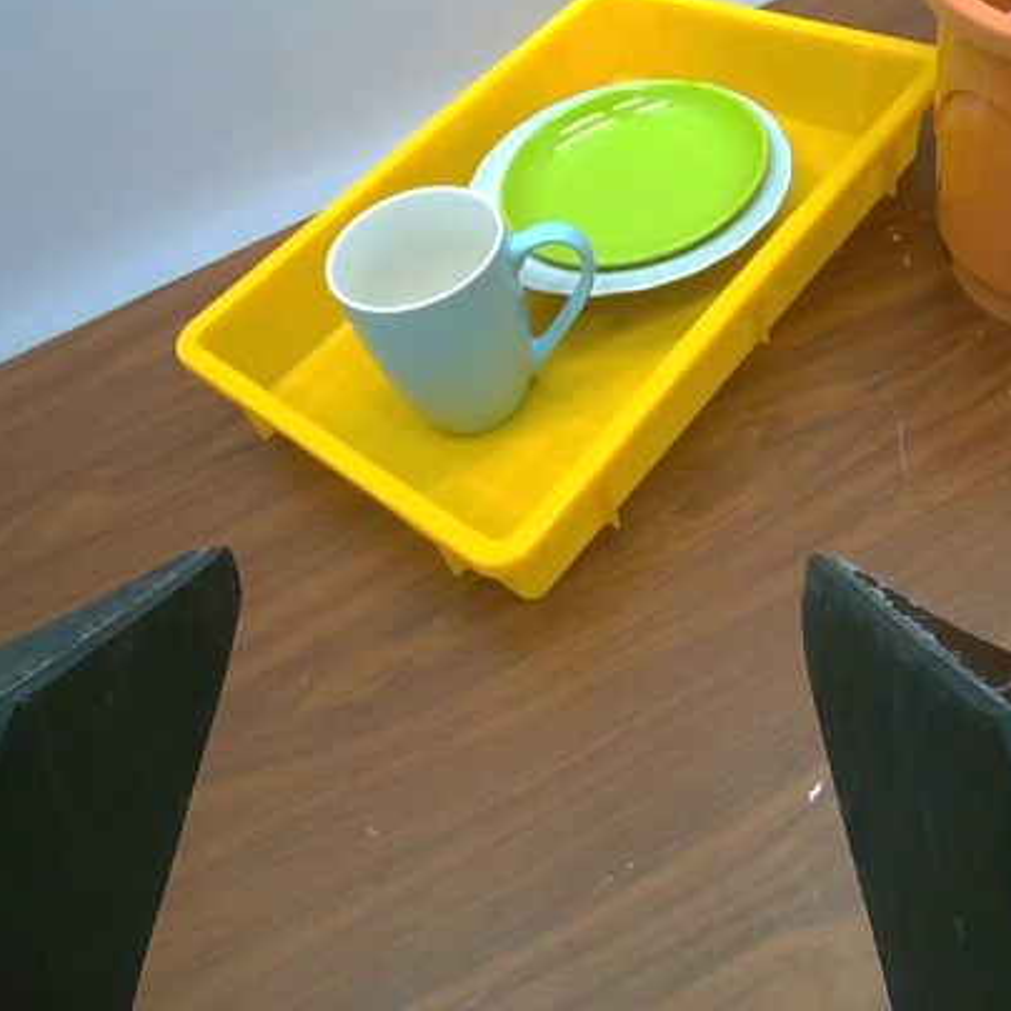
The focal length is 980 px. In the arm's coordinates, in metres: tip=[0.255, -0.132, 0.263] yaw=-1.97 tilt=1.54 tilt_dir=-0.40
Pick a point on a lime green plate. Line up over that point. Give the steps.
Lime green plate: pixel (634, 171)
Where the gripper would land: (705, 945)
Gap right in the image ≈ 0.004 m
Gap up in the image ≈ 0.375 m
Image right, in the arm's axes = (cos(yaw), sin(yaw)) = (cos(-1.97), sin(-1.97)) = (-0.389, -0.921)
Image up, in the arm's axes = (-sin(yaw), cos(yaw)) = (0.921, -0.389)
Move = gap right × image right + gap up × image up = 0.004 × (-0.389, -0.921) + 0.375 × (0.921, -0.389) = (0.344, -0.150) m
New position = tip + move = (0.255, -0.132) + (0.344, -0.150) = (0.599, -0.282) m
Length of the move = √(0.344² + (-0.150)²) = 0.375 m
Already lined up (within 0.02 m)? 0.375 ≥ 0.02, so no
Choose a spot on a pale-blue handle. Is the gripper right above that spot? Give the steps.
Pale-blue handle: pixel (581, 281)
Where the gripper would land: (705, 945)
Gap right in the image ≈ -0.023 m
Gap up in the image ≈ 0.267 m
Image right, in the arm's axes = (cos(yaw), sin(yaw)) = (cos(-1.97), sin(-1.97)) = (-0.389, -0.921)
Image up, in the arm's axes = (-sin(yaw), cos(yaw)) = (0.921, -0.389)
Move = gap right × image right + gap up × image up = -0.023 × (-0.389, -0.921) + 0.267 × (0.921, -0.389) = (0.255, -0.083) m
New position = tip + move = (0.255, -0.132) + (0.255, -0.083) = (0.510, -0.215) m
Length of the move = √(0.255² + (-0.083)²) = 0.268 m
Lined up (within 0.02 m)? 0.268 ≥ 0.02, so no
